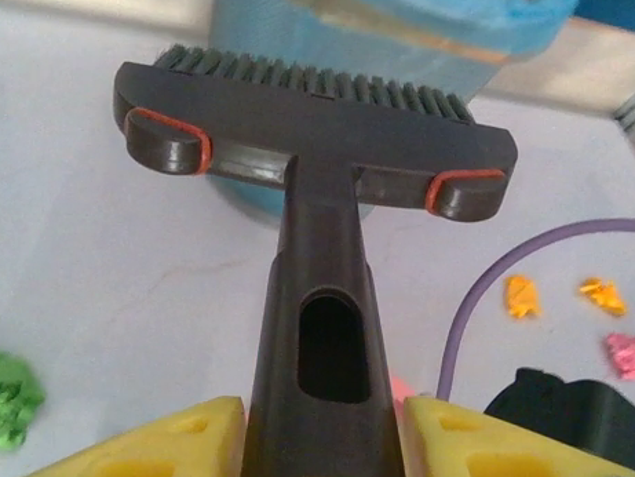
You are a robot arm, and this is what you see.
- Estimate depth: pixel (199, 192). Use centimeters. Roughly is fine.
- Around 52 cm
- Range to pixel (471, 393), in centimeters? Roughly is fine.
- Around 50 cm
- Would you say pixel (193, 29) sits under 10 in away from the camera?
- No
